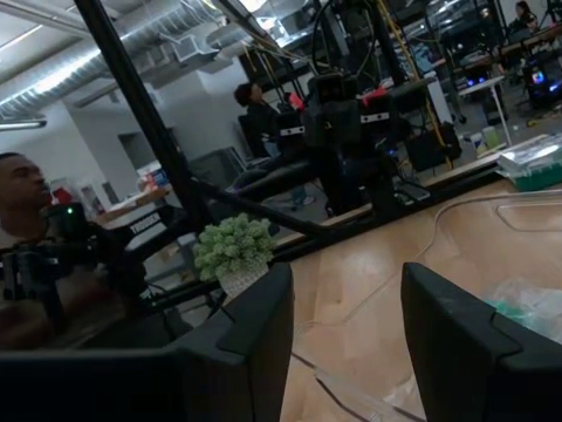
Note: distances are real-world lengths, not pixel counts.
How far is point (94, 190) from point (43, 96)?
1.25 m

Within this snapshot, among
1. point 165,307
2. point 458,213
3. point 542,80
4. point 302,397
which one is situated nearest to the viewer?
point 302,397

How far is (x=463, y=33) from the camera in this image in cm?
396.8

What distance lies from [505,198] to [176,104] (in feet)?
16.95

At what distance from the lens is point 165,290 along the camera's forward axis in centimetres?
90.7

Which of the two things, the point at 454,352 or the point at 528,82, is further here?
the point at 528,82

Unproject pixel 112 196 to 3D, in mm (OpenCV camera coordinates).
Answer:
(-2259, -197, 5293)

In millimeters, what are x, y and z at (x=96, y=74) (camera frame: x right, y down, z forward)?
(-2242, -1665, 4792)

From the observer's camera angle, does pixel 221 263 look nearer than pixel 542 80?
Yes

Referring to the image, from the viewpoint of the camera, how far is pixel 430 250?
0.56 m

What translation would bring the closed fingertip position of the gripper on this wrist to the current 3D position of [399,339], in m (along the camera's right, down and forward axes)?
(0.110, 0.119, 0.291)

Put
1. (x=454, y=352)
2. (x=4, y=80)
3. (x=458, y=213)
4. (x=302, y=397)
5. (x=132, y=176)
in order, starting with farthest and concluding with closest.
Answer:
(x=132, y=176) > (x=4, y=80) > (x=458, y=213) > (x=302, y=397) > (x=454, y=352)

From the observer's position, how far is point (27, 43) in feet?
14.17

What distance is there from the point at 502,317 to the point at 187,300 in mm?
854

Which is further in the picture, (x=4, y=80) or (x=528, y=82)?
(x=4, y=80)

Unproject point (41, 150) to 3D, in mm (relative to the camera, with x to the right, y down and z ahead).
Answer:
(-3095, -782, 5129)

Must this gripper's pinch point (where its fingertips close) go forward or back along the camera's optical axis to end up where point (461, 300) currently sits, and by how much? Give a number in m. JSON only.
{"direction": "back", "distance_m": 0.032}

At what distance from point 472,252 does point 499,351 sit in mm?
495

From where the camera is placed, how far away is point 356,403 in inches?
13.50

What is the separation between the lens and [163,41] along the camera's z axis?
4.93 meters

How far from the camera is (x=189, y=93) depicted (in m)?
5.25

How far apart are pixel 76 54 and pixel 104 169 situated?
1.44 m

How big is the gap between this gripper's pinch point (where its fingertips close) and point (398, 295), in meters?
0.41

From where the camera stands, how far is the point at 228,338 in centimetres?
6.4

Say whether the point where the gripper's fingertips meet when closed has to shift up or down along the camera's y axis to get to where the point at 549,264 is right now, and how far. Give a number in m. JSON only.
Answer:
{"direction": "down", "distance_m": 0.040}

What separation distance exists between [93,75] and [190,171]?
4789mm

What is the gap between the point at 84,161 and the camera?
17.093ft
